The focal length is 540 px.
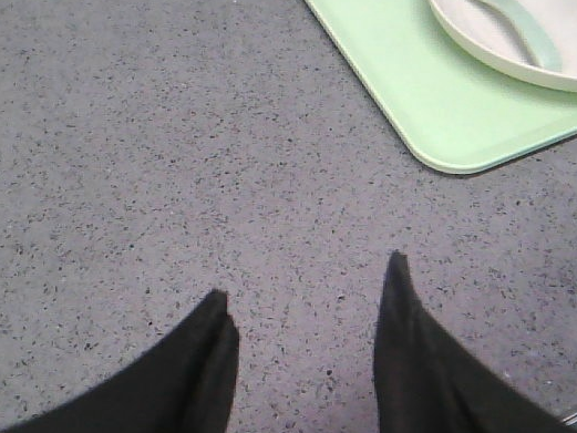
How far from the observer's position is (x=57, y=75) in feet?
1.38

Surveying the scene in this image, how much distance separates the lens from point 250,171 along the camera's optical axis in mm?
355

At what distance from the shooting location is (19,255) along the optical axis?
0.33 metres

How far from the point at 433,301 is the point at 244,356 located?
4.17 inches

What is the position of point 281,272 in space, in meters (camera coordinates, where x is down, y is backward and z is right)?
(0.032, -0.312, -0.004)

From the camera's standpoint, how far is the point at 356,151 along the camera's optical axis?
0.36 m

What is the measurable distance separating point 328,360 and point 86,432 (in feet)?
0.73

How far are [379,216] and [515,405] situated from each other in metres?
0.25

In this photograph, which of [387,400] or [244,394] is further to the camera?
[244,394]

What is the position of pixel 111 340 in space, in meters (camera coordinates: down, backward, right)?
(0.066, -0.297, -0.094)

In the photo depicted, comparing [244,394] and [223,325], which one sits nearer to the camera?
[223,325]

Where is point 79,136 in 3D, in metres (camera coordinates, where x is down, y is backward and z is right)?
(-0.055, -0.383, -0.144)

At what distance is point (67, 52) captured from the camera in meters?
0.43

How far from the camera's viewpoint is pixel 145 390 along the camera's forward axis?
3.15 inches

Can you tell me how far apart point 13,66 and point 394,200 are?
1.018 feet

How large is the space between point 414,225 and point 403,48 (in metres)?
0.16

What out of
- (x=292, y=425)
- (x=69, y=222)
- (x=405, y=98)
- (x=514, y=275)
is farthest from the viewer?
(x=405, y=98)

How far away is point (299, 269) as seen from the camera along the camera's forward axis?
0.31 m

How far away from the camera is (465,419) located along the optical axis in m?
0.08

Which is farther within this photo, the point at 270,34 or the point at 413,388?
the point at 270,34

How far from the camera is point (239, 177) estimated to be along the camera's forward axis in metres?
0.35

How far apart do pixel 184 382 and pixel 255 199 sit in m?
0.26

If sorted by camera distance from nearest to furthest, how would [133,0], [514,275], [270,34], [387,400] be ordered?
[387,400]
[514,275]
[270,34]
[133,0]
